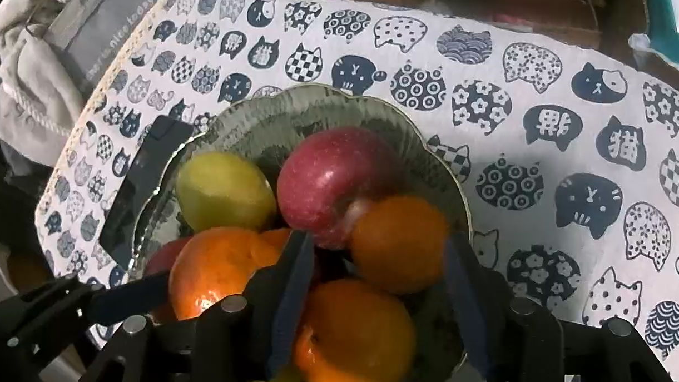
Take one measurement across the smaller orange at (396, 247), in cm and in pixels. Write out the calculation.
Actual size: about 5.0 cm
Endpoints: (388, 292), (407, 195)
Apparent size = sqrt((407 - 388)^2 + (292 - 195)^2) = 99 px
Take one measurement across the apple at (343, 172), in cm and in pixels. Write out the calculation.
Actual size: about 7.0 cm
Endpoints: (290, 226), (380, 135)
Apparent size = sqrt((380 - 290)^2 + (226 - 135)^2) = 128 px
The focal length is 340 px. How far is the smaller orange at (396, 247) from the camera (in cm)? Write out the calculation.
Depth = focal length * actual size / apparent size = 340 * 5.0 / 99 = 17.2 cm
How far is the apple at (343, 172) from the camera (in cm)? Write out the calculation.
Depth = focal length * actual size / apparent size = 340 * 7.0 / 128 = 18.6 cm
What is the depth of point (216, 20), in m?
0.344
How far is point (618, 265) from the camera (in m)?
0.145
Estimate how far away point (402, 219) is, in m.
0.161
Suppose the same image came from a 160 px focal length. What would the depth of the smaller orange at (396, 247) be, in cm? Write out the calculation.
Depth = focal length * actual size / apparent size = 160 * 5.0 / 99 = 8.1 cm
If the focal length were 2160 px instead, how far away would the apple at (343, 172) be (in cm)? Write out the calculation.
Depth = focal length * actual size / apparent size = 2160 * 7.0 / 128 = 118.1 cm
